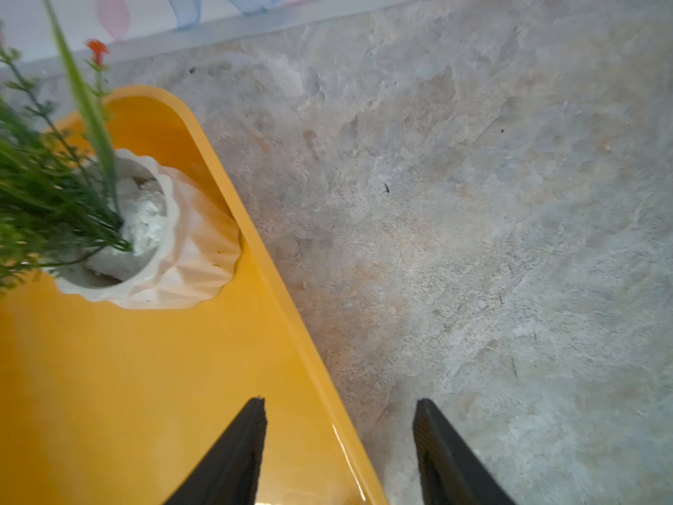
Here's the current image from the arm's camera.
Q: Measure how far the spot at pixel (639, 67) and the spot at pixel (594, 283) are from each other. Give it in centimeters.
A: 17.1
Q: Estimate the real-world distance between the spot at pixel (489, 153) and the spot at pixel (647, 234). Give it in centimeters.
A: 12.6
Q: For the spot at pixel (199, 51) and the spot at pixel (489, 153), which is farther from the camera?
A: spot at pixel (199, 51)
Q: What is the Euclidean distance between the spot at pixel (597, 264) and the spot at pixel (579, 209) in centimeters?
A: 3.9
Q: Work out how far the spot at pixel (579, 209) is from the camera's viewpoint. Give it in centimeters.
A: 21.0
